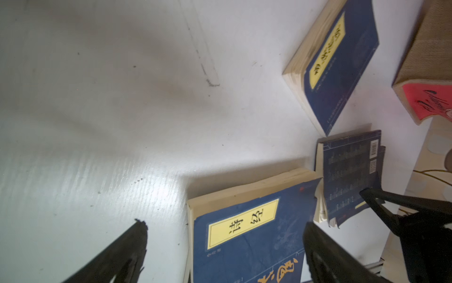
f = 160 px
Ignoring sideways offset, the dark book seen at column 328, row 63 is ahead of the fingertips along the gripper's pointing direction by 17.0 cm.
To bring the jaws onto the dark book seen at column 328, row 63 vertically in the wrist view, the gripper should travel 7.9 cm up.
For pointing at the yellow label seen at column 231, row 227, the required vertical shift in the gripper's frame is down.
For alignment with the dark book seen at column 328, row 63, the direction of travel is right.
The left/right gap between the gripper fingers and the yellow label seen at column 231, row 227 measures 0.6 cm right.
